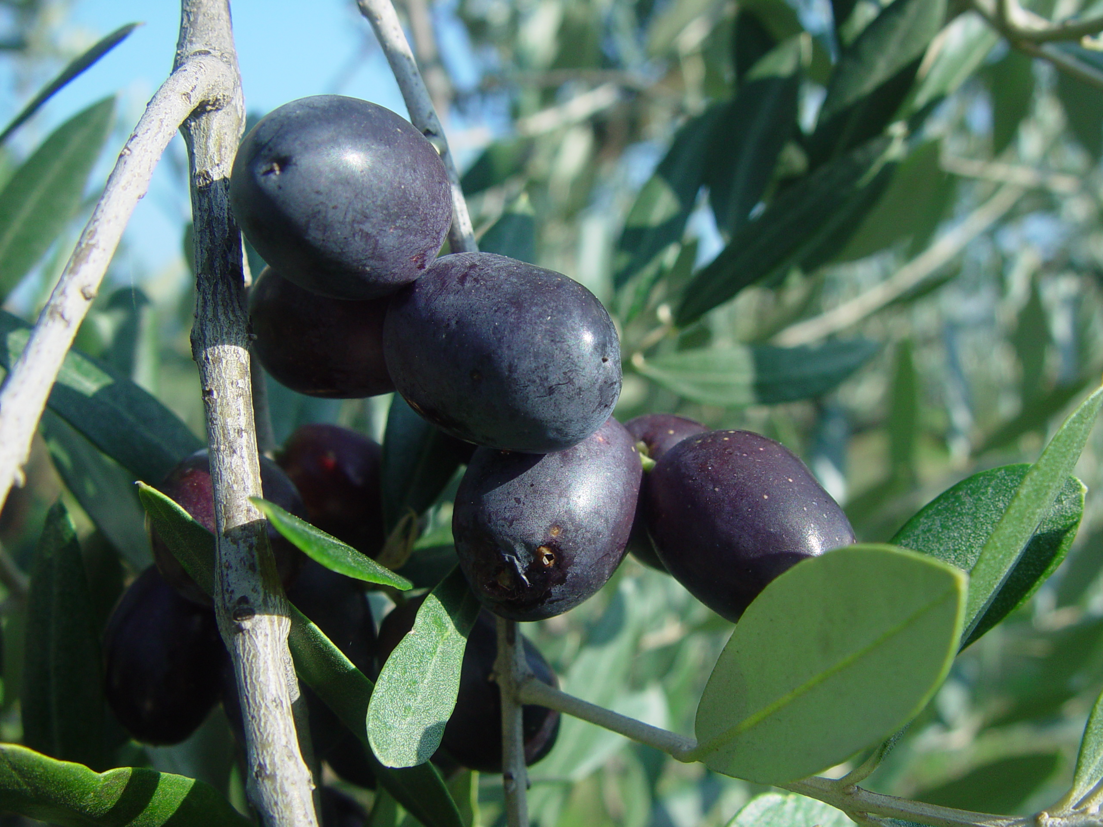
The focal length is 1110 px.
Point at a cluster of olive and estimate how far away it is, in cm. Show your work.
Location: (478, 394)
Edge pixels: (235, 212), (737, 614)
Size in the image = √((737 − 235)² + (614 − 212)²) = 643 px
Physical size ≈ 6.2 cm
Distance = focal length × physical size ÷ size in the image = 1110 × 6.2 ÷ 643 = 10.7 cm
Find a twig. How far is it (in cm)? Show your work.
Location: (903, 272)
Edge pixels: (782, 345), (1025, 191)
Size in the image = √((1025 − 782)² + (345 − 191)²) = 288 px
Physical size ≈ 7.2 cm
Distance = focal length × physical size ÷ size in the image = 1110 × 7.2 ÷ 288 = 27.8 cm
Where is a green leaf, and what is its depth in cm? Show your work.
Location: (830, 662)
Edge pixels: (704, 761), (953, 567)
Size in the image = √((953 − 704)² + (761 − 567)²) = 316 px
Physical size ≈ 2.5 cm
Distance = focal length × physical size ÷ size in the image = 1110 × 2.5 ÷ 316 = 8.8 cm
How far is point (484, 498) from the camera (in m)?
0.106
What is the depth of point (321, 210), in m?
0.099
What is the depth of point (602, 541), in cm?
10.8
